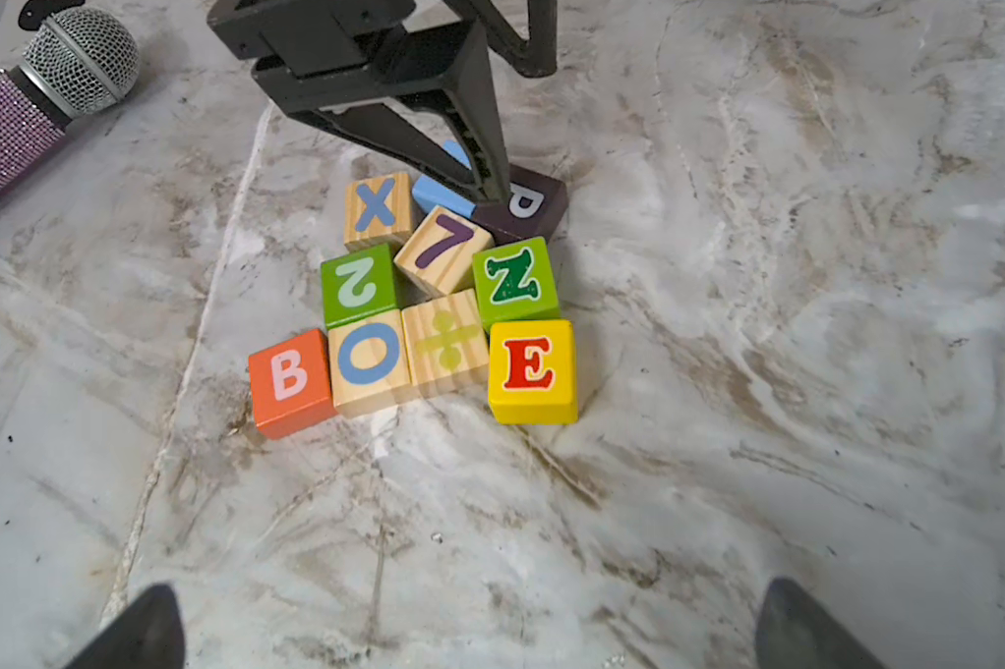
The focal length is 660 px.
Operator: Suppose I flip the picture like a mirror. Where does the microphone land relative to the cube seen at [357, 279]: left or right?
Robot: right
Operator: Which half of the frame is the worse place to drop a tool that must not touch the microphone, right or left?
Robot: left
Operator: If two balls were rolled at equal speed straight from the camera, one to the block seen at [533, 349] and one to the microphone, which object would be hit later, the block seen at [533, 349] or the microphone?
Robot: the microphone
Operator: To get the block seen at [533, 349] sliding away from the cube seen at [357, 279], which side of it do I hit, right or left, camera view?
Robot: left
